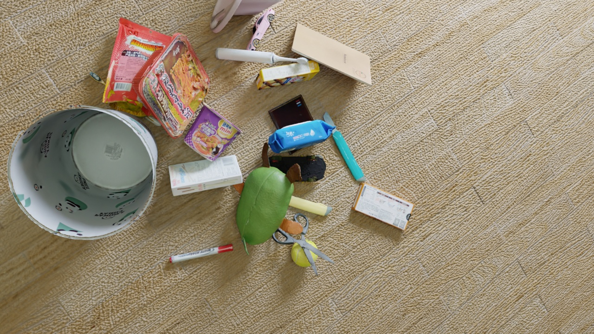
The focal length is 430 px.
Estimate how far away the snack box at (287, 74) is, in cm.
101.9
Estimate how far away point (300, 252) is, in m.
0.99
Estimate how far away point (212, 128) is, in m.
0.92
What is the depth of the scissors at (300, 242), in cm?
100.1
